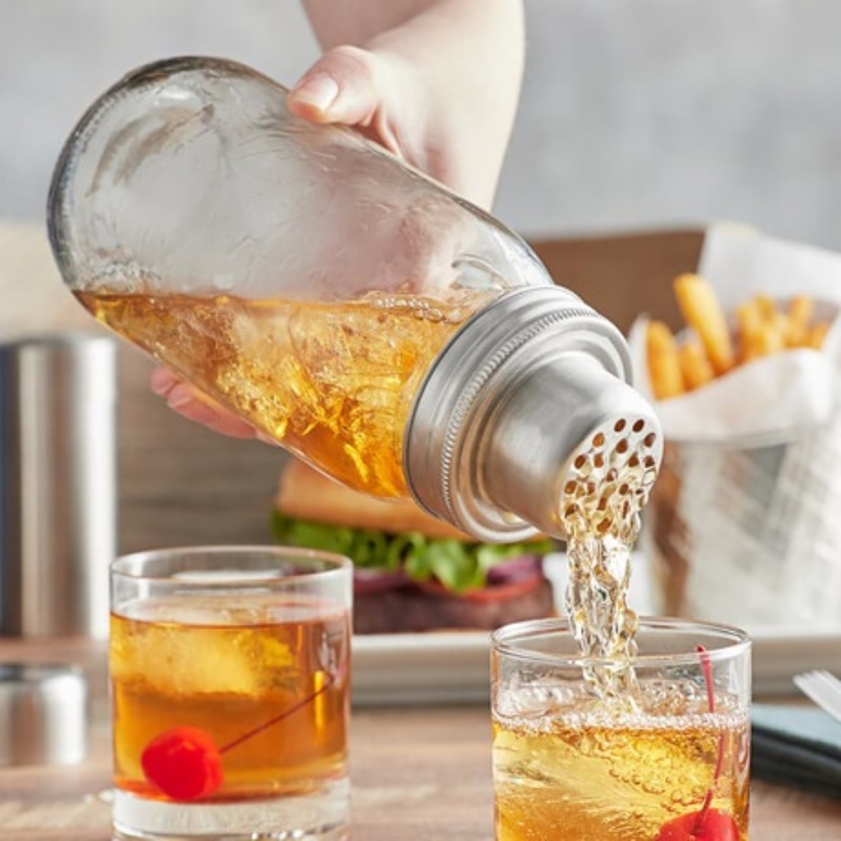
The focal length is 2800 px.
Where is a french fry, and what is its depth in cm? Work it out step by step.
Position in the image: (706, 319)
Edges: (684, 275), (728, 370)
Apparent size = √((728 − 684)² + (370 − 275)²) = 105 px
True size ≈ 5.0 cm
Depth = focal length × true size ÷ apparent size = 2800 × 5.0 ÷ 105 = 133.3 cm
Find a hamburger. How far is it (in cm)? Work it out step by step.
Position in the image: (412, 558)
Edges: (276, 503), (551, 613)
Apparent size = √((551 − 276)² + (613 − 503)²) = 296 px
True size ≈ 13.6 cm
Depth = focal length × true size ÷ apparent size = 2800 × 13.6 ÷ 296 = 128.6 cm
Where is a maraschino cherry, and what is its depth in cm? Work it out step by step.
Position in the image: (202, 755)
Edges: (149, 779), (342, 673)
Apparent size = √((342 − 149)² + (779 − 673)²) = 220 px
True size ≈ 6.2 cm
Depth = focal length × true size ÷ apparent size = 2800 × 6.2 ÷ 220 = 78.9 cm
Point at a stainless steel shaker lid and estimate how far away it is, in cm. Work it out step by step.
Position in the image: (521, 414)
Edges: (436, 514), (606, 319)
Apparent size = √((606 − 436)² + (514 − 319)²) = 259 px
True size ≈ 6.5 cm
Depth = focal length × true size ÷ apparent size = 2800 × 6.5 ÷ 259 = 70.3 cm
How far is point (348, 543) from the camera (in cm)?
132.0
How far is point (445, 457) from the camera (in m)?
0.705
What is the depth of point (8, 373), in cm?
120.3
